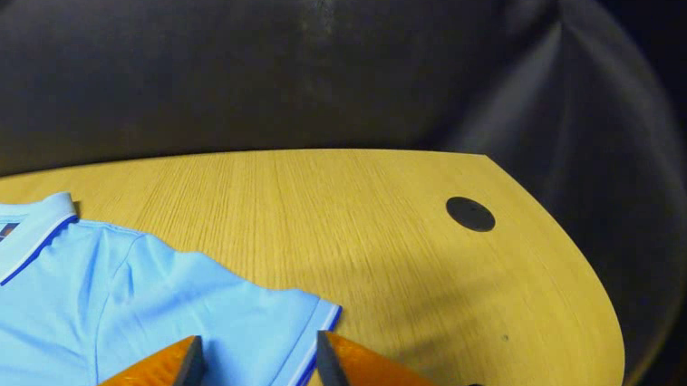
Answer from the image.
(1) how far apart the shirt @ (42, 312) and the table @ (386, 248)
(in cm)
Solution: 25.2 centimeters.
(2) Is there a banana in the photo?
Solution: No, there is no banana in the photo.
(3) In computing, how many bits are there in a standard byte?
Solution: A standard byte has eight bits.
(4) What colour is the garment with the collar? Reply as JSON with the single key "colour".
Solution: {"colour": "light blue"}
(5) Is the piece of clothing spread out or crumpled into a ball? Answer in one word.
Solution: Spread
